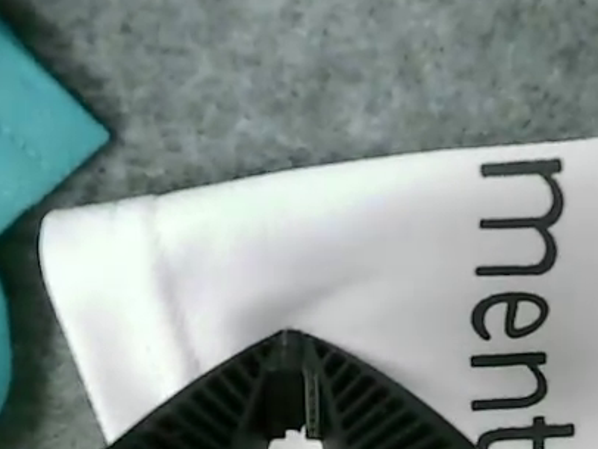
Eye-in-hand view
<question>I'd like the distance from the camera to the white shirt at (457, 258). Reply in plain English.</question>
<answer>The white shirt at (457, 258) has a depth from the camera of 4 inches.</answer>
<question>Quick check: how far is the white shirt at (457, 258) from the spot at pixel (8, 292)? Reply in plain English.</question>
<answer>The real-world distance between the white shirt at (457, 258) and the spot at pixel (8, 292) is approximately 3 inches.</answer>
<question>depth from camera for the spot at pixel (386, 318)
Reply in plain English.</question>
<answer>The spot at pixel (386, 318) is at a depth of 4 inches.</answer>
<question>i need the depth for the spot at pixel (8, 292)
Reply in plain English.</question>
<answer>The distance between the lens and the spot at pixel (8, 292) is 5 inches.</answer>
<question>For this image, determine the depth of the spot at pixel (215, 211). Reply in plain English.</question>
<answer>The depth of the spot at pixel (215, 211) is 4 inches.</answer>
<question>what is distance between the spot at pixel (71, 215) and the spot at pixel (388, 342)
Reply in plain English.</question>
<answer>Between the spot at pixel (71, 215) and the spot at pixel (388, 342), the distance is 2 inches.</answer>
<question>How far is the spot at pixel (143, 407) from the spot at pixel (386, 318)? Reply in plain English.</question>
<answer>The actual distance between the spot at pixel (143, 407) and the spot at pixel (386, 318) is close to 2 inches.</answer>
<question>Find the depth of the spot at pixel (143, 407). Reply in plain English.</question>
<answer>The spot at pixel (143, 407) appears at a camera distance of 5 inches.</answer>
